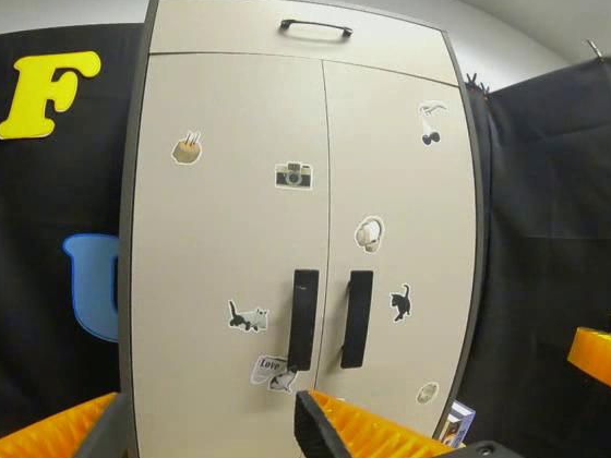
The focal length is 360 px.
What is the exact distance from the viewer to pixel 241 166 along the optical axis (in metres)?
0.440

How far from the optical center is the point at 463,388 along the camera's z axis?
3.343 ft

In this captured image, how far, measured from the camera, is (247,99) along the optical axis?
44.7cm

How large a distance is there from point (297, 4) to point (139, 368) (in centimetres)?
68.9

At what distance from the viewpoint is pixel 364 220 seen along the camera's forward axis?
0.477 m

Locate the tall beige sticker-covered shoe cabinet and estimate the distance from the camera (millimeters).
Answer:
(301, 274), 443 millimeters

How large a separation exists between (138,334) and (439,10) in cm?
165.6

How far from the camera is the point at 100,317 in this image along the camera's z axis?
0.757 meters

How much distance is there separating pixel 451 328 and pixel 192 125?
1.675 ft

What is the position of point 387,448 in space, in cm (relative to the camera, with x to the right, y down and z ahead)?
(3.4, 8.3, 9.6)

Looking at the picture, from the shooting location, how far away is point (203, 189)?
42.5 centimetres

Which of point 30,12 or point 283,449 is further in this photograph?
point 30,12

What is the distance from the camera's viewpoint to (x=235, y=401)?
16.94 inches

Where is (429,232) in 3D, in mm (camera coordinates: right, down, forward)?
(187, 6, 500)

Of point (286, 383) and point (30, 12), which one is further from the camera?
point (30, 12)

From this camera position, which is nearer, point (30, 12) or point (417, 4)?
point (30, 12)

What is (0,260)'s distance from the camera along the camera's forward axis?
0.637 metres

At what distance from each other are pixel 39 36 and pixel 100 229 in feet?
2.435
